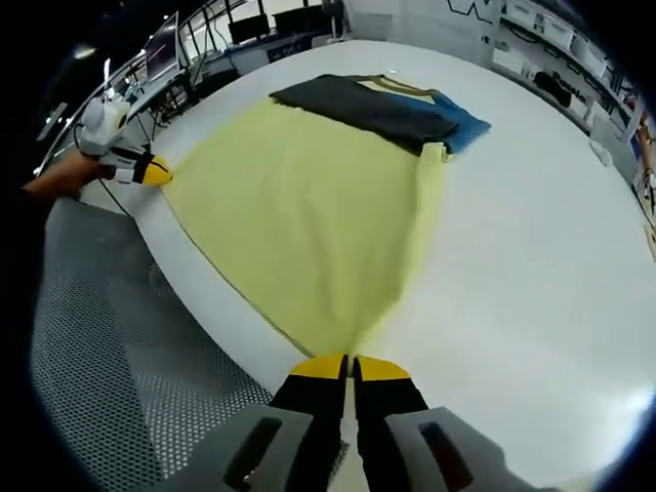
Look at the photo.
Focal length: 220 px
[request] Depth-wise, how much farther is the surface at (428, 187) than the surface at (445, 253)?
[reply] 26 mm
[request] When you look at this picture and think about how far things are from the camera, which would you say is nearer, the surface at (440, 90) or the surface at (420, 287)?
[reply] The surface at (420, 287)
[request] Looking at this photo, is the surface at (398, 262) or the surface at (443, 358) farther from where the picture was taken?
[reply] The surface at (398, 262)
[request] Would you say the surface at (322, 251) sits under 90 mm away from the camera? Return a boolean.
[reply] False
